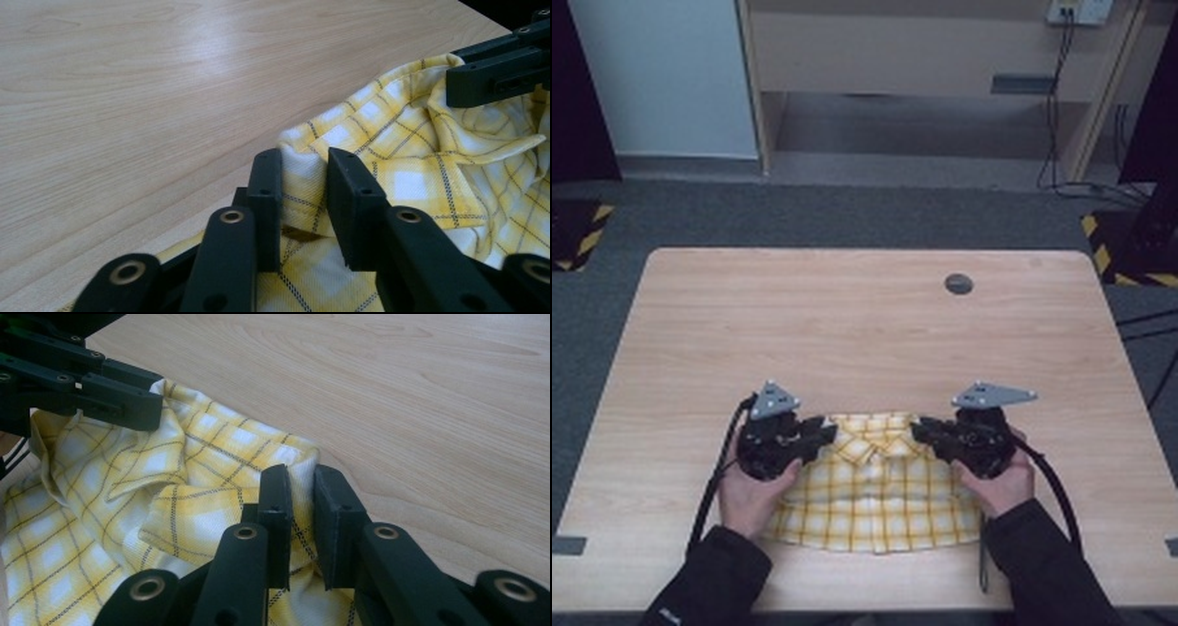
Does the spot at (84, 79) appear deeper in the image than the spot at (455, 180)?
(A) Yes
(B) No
A
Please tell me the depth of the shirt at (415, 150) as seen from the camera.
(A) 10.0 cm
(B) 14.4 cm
B
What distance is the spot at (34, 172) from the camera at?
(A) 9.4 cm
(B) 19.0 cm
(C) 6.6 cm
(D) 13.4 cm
D
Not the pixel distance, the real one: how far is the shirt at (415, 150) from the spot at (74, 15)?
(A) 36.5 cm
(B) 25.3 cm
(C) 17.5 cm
B
